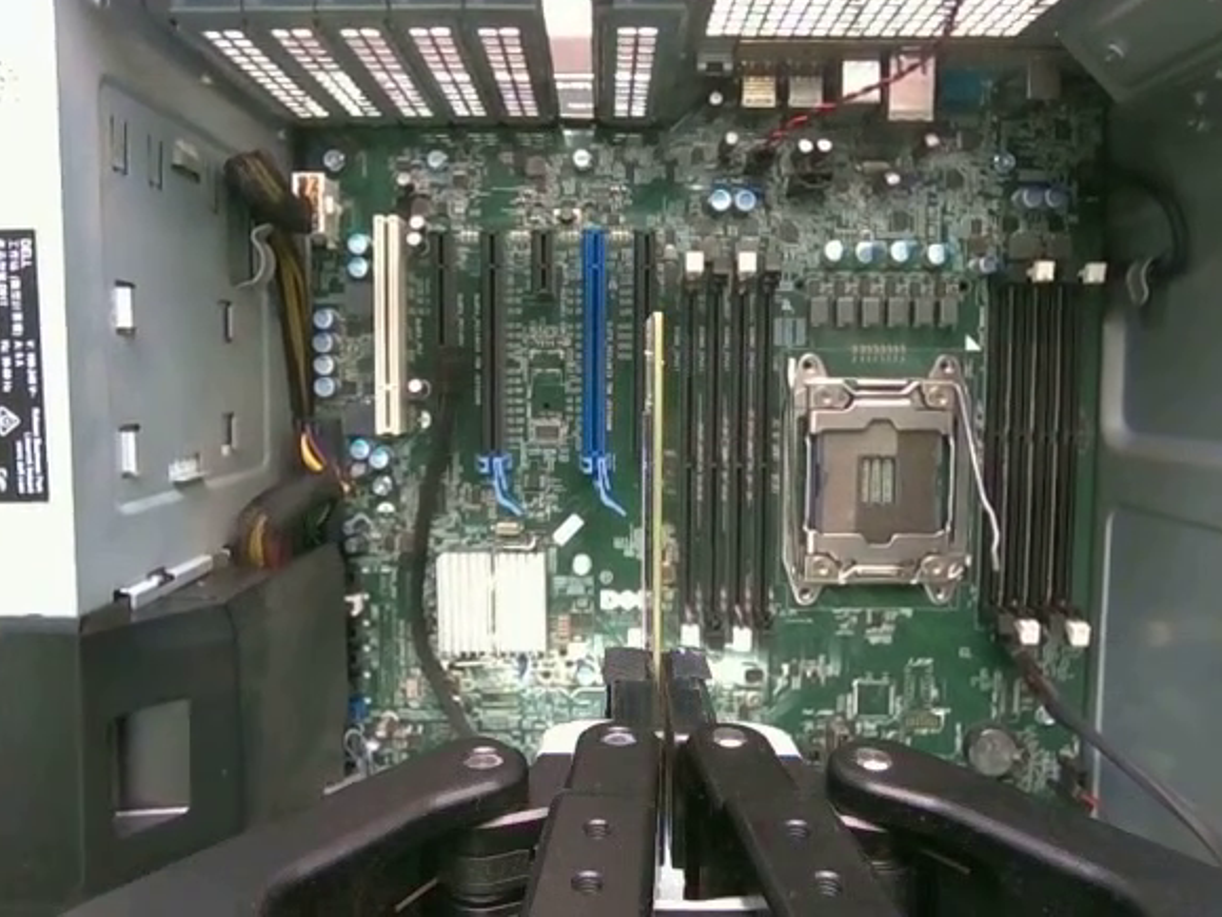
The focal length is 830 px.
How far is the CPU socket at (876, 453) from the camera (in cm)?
34.1
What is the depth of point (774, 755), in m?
0.105
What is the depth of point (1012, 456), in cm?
33.7
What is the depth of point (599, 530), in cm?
34.3
